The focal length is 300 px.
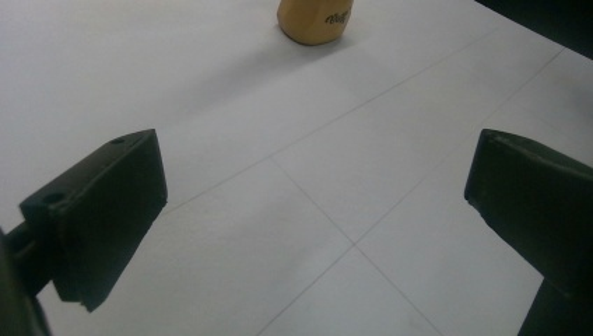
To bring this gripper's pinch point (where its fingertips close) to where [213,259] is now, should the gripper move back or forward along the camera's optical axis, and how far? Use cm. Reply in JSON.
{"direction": "forward", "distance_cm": 7.6}

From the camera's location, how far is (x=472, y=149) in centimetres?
29.7

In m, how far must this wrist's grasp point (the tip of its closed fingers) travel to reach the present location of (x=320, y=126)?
0.170

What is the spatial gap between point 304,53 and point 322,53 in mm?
22

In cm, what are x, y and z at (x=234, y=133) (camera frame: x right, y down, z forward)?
(-5.1, -2.8, 24.9)

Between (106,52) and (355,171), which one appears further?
(106,52)

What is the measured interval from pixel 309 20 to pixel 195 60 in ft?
0.421

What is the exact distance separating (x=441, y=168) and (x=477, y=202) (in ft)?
0.673

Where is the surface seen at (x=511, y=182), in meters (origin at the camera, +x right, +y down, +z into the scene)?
(0.052, 0.003, 0.072)

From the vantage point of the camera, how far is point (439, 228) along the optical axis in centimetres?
23.2

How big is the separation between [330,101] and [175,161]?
0.512ft

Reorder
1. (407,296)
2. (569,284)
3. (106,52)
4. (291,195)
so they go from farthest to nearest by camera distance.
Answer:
(106,52) → (291,195) → (407,296) → (569,284)

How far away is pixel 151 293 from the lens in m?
0.166

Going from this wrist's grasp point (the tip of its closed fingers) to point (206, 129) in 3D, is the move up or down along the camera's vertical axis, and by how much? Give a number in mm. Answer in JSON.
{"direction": "up", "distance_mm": 27}

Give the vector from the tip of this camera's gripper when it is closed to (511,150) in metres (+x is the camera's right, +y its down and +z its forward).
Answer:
(0.046, 0.000, -0.036)

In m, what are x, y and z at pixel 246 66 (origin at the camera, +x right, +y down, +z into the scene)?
(-0.050, -0.103, 0.306)

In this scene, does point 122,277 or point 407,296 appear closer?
point 122,277

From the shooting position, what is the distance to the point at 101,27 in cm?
29.8

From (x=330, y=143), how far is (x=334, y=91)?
0.236 feet

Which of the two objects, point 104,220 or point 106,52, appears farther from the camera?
point 106,52

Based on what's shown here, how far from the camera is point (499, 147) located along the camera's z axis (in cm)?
7.5

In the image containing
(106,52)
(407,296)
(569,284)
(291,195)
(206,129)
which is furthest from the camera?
(106,52)

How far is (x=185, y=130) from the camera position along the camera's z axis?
241 mm

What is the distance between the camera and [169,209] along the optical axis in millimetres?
198

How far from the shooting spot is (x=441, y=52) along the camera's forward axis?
405mm

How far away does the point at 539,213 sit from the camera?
6.7 cm

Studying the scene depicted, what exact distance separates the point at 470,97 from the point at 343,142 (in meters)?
0.194
